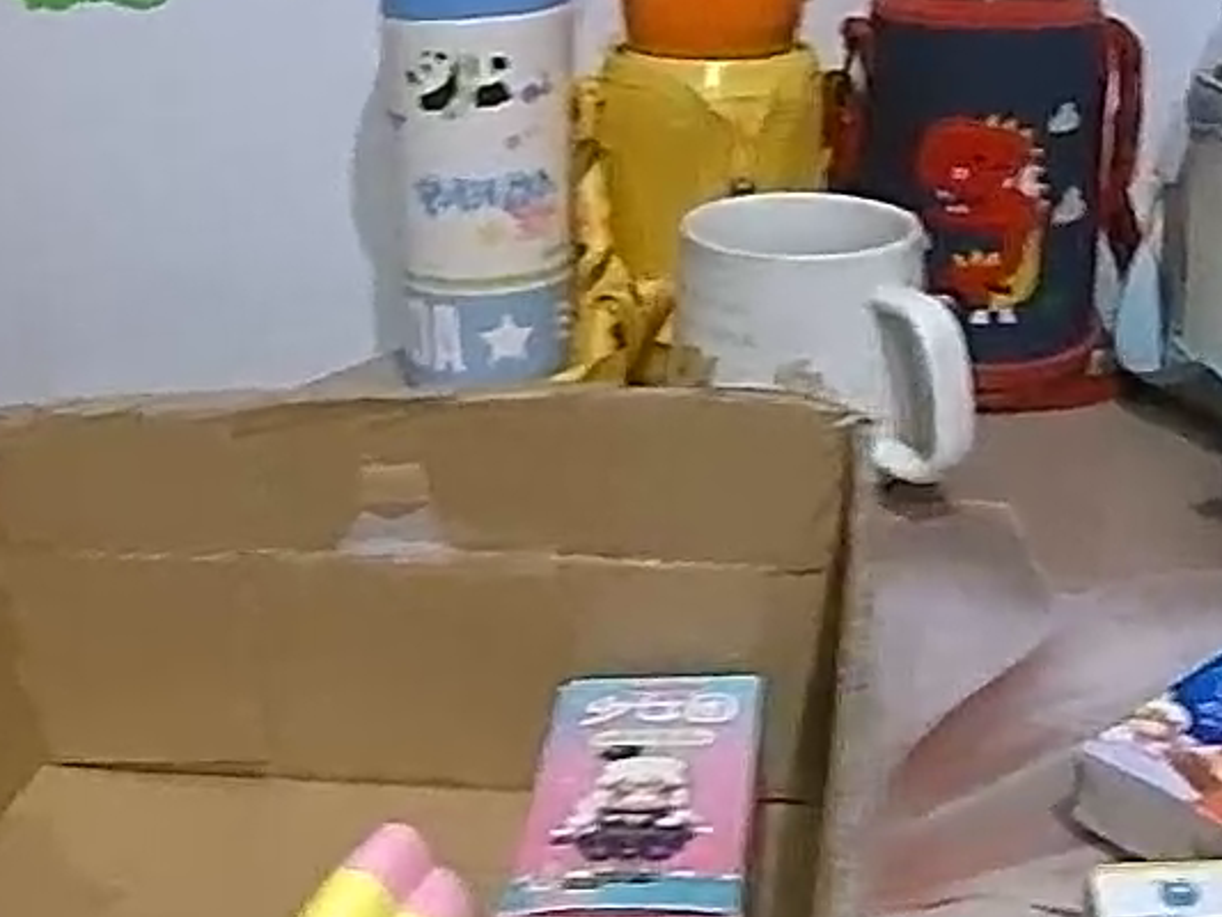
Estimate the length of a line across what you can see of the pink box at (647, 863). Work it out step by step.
True span ≈ 4.5 cm
Edges: (513, 859), (747, 866)
Span in pixels = √((747 − 513)² + (866 − 859)²) = 234 px
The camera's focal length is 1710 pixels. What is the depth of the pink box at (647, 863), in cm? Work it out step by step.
Distance from the camera = focal length × true span ÷ span in pixels = 1710 × 4.5 ÷ 234 = 32.9 cm
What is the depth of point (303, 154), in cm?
70.2
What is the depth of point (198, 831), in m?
0.389
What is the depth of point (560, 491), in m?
0.370
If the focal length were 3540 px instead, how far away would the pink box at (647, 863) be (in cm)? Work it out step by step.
Distance from the camera = focal length × true span ÷ span in pixels = 3540 × 4.5 ÷ 234 = 68.1 cm
